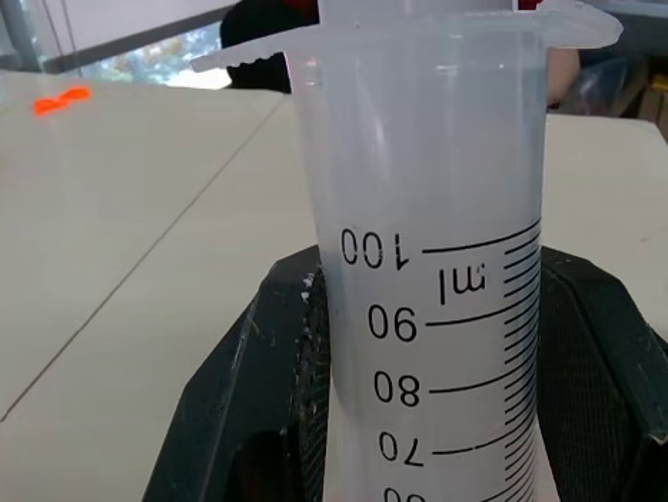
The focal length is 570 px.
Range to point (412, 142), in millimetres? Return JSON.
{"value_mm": 69}
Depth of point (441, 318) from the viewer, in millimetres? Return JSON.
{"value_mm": 74}
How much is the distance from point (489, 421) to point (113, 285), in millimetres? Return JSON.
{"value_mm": 311}
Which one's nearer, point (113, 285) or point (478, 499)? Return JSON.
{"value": "point (478, 499)"}
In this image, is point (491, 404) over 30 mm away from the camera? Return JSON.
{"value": true}
